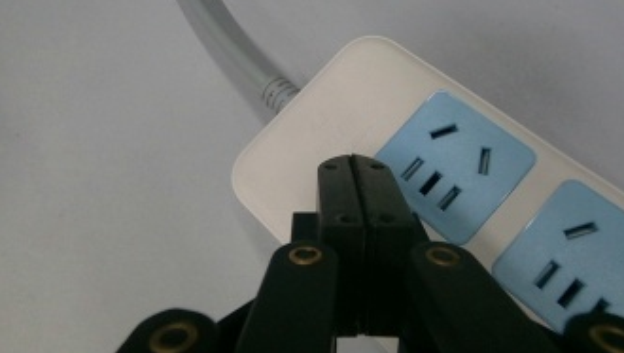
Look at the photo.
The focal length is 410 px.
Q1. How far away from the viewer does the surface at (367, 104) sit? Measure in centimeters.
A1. 12.4 centimeters

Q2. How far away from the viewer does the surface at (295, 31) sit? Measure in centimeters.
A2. 17.2 centimeters

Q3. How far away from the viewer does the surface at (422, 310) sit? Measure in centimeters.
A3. 6.3 centimeters

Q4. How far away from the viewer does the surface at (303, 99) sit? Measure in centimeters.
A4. 13.0 centimeters

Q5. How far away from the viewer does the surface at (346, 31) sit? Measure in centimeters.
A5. 16.6 centimeters

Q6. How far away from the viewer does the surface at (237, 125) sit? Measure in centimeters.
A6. 16.5 centimeters

